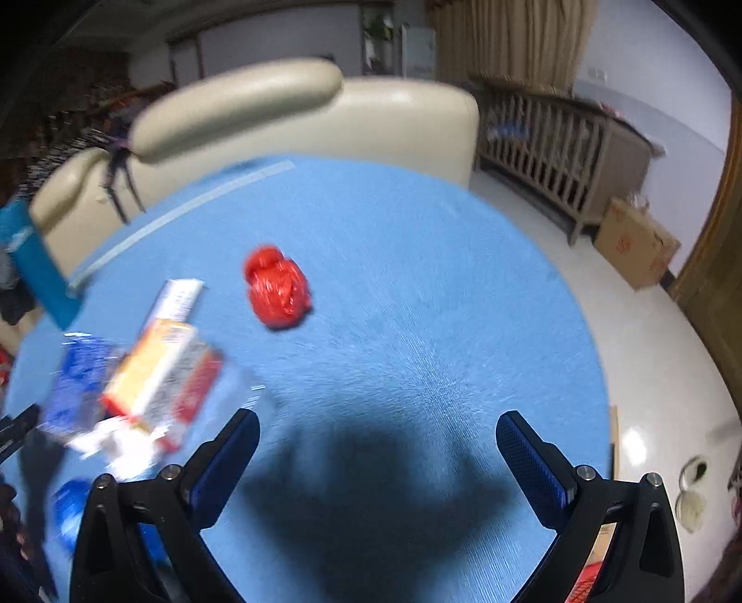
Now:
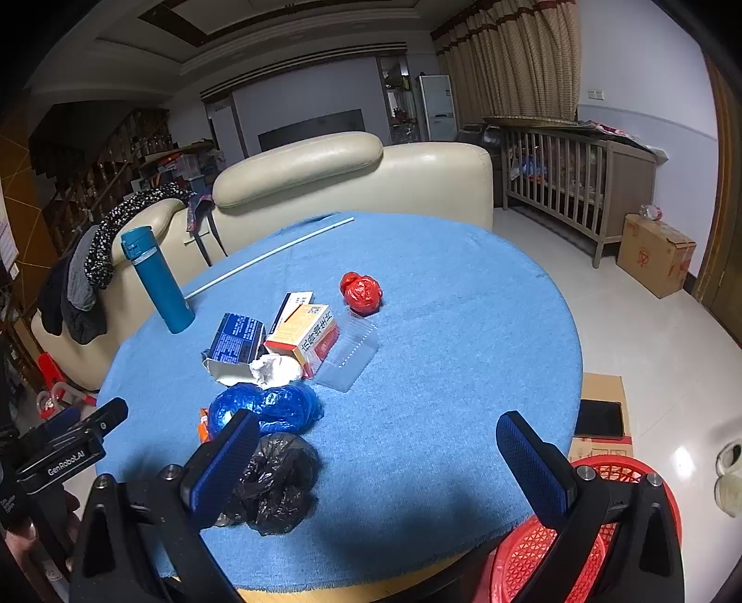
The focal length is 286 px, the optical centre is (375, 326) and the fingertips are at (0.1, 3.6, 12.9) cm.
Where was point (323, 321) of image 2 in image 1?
[188, 359]
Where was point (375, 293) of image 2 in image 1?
[292, 291]
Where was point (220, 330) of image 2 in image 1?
[59, 368]
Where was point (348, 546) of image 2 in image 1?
out of view
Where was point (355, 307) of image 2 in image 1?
[259, 312]
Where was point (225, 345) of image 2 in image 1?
[59, 399]
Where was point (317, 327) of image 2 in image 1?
[176, 373]
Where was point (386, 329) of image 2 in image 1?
[296, 365]
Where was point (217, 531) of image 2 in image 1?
out of view
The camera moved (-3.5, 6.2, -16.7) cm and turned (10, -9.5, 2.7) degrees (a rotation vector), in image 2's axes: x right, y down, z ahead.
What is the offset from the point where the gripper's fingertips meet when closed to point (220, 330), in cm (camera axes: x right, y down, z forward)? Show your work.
Same point in image 1: (59, 368)
Lens distortion: too large to triangulate
Depth ≈ 31.2 cm
Right of the camera ≈ -19.0 cm
Down from the camera ≈ 0.4 cm
From the fingertips = (right, down, depth) - fingertips = (-19.0, 0.4, 31.2) - (0.1, 3.6, 12.9) = (-19.1, -3.2, 18.3) cm
Would the fingertips close on that exact spot? no
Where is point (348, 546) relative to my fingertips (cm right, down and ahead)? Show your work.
Same point in image 1: out of view, so can't triangulate
Depth ≈ 17.3 cm
Right of the camera ≈ -2.1 cm
Down from the camera ≈ 17.1 cm
From the fingertips = (right, down, depth) - fingertips = (-2.1, 17.1, 17.3) - (0.1, 3.6, 12.9) = (-2.2, 13.5, 4.4) cm
Would the fingertips close on that exact spot? no
